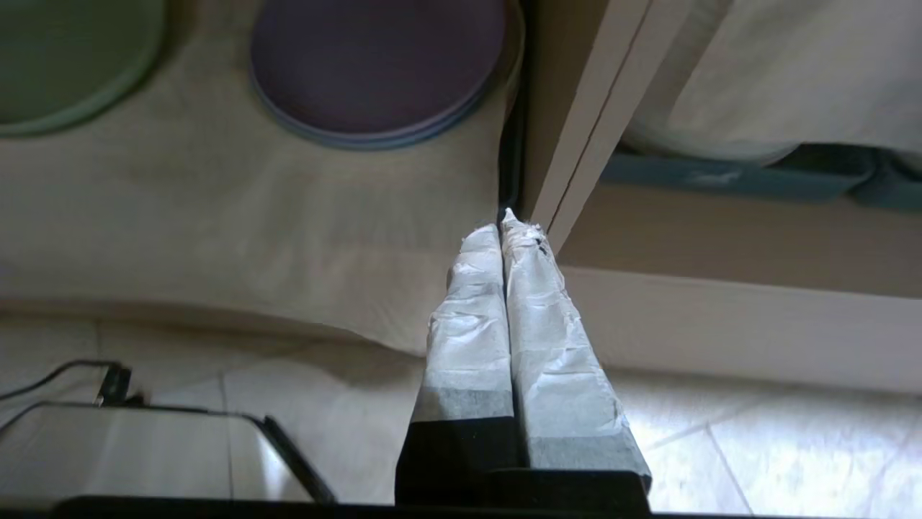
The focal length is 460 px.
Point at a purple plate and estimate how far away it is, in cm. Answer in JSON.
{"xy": [374, 61], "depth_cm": 33.8}
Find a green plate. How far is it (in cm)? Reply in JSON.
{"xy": [64, 64], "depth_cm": 35.1}
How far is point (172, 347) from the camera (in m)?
0.741
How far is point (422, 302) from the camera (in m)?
0.401
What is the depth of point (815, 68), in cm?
27.9
